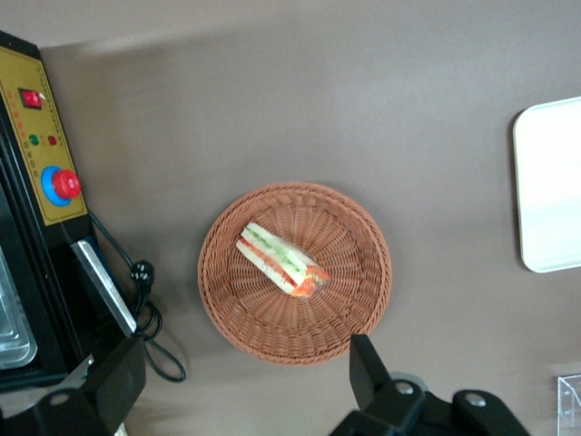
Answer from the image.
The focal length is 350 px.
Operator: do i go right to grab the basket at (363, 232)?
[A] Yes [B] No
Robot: [A]
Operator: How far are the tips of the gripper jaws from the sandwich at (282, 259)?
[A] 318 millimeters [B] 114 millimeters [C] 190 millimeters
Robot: [A]
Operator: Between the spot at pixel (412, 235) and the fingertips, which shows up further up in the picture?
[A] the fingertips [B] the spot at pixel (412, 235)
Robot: [B]
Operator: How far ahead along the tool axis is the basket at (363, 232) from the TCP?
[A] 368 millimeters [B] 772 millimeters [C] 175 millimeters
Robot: [A]
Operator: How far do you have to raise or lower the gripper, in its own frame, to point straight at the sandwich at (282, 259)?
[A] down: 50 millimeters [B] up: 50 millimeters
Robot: [A]
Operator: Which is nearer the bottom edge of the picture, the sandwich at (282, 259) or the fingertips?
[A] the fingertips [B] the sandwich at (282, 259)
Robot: [A]
